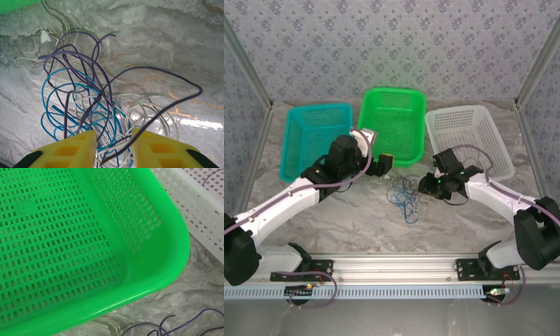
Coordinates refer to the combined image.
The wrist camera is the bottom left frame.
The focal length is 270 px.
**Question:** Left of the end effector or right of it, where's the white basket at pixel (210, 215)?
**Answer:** Right!

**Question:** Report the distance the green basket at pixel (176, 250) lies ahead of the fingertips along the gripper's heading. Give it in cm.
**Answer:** Around 15.7cm to go.

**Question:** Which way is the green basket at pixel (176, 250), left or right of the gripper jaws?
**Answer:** Hmm, right.

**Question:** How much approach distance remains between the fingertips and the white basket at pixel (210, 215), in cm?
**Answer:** That'd be 21.5cm.

